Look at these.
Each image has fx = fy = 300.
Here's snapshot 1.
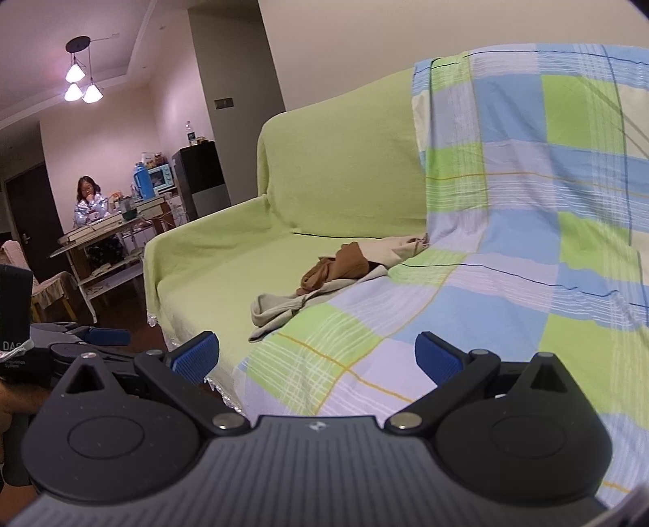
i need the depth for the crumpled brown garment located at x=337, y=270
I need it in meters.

0.54 m

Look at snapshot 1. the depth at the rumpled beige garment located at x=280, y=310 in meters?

0.46 m

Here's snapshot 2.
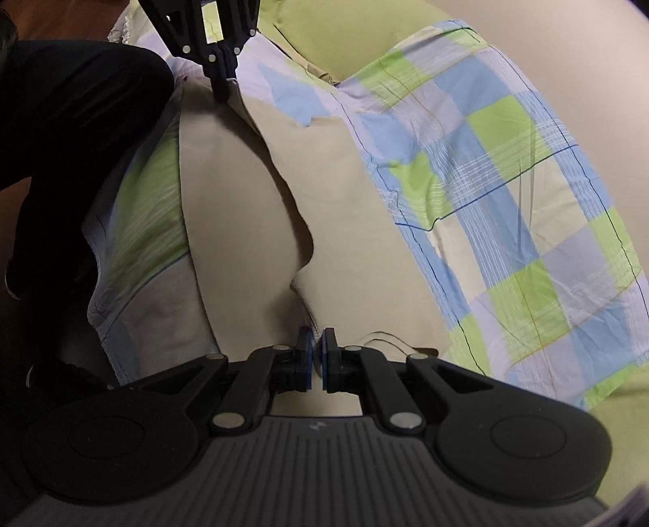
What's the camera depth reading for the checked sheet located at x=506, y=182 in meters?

0.54 m

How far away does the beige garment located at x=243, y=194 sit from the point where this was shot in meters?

0.24 m

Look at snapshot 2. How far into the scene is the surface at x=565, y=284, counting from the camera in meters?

0.46 m

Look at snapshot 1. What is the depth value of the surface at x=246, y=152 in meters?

2.29 m

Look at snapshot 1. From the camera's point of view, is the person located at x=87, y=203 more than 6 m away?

no

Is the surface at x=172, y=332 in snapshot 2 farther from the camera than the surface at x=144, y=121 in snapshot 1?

no

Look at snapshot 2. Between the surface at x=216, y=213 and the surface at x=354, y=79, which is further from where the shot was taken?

the surface at x=354, y=79

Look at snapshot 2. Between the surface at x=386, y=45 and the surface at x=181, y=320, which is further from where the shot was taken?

the surface at x=386, y=45

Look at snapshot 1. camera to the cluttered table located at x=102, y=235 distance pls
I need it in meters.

2.00 m

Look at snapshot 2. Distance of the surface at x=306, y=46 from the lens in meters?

0.87 m

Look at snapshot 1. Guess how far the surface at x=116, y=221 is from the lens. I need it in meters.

2.12 m

